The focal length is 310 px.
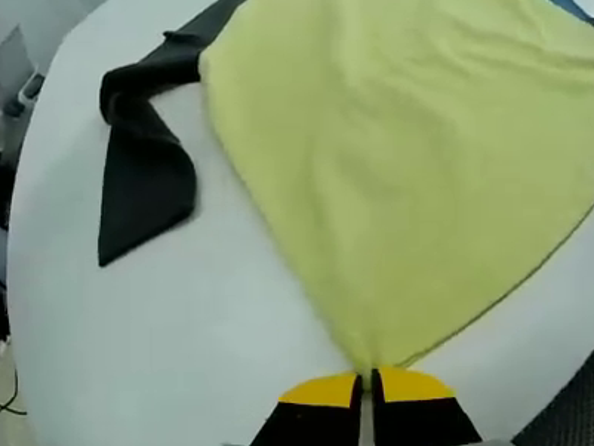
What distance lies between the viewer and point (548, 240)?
0.118 metres

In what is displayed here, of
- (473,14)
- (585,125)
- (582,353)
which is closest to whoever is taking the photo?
(582,353)

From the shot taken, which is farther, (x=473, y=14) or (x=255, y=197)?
(x=473, y=14)

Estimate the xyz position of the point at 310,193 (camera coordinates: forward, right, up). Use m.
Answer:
(0.162, 0.007, 0.015)

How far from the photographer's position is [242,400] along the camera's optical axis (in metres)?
0.129

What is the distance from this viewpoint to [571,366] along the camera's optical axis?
0.091 metres

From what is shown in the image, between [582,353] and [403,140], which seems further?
[403,140]

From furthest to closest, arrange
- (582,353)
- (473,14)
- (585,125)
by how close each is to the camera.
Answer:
(473,14), (585,125), (582,353)

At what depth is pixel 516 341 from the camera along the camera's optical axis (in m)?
0.106

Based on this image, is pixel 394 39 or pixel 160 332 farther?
pixel 394 39

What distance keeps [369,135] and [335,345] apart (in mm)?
111

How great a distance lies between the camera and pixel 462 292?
122 mm

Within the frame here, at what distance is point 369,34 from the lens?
0.678 feet

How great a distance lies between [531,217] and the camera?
125 millimetres

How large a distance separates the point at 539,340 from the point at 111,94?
13.94 inches

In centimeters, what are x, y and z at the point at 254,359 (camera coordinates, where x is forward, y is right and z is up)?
(13.6, -2.2, -6.3)

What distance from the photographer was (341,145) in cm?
16.8

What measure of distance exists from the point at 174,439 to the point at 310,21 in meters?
0.313

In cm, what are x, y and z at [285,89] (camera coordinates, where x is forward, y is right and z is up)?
(20.0, -1.1, 9.0)

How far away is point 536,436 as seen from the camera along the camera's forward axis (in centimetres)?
8.2

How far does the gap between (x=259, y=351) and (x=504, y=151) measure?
16.4 centimetres

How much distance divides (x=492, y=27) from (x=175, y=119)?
0.267 metres

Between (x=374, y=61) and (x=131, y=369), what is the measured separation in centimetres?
24.9
